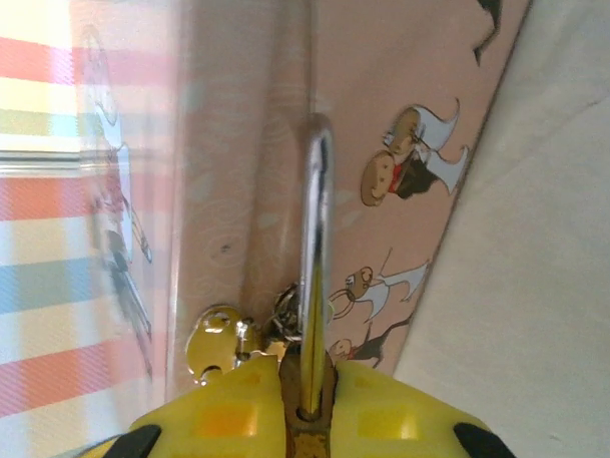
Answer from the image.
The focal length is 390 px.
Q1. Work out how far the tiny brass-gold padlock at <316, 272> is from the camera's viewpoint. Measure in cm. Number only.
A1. 6.9

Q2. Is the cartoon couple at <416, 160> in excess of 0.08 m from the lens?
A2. Yes

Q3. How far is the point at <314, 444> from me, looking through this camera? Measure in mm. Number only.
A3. 68

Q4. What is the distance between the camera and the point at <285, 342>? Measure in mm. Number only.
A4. 85

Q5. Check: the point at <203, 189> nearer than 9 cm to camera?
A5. Yes

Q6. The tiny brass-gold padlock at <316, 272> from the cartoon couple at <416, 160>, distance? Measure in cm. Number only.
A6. 4.4

